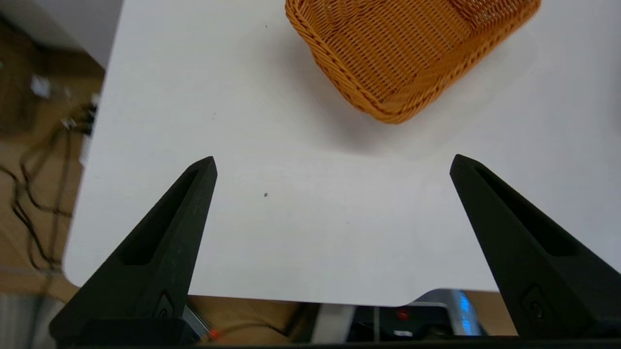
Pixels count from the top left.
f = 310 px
Input: Please determine how far apart the point at (x=382, y=243) and the point at (x=503, y=101) are. (in mm)
Output: ~283 millimeters
Input: Please tell me the depth of the point at (x=503, y=101) as seen from the camera. (in mm)
Output: ~461 millimeters
Input: depth of the point at (x=409, y=32)
(in mm)
Output: ~449 millimeters
Input: Estimate the camera's range to the point at (x=382, y=243). (in mm)
Output: ~400 millimeters
Input: Let me know the depth of the point at (x=309, y=190). (in mm)
Output: ~398 millimeters
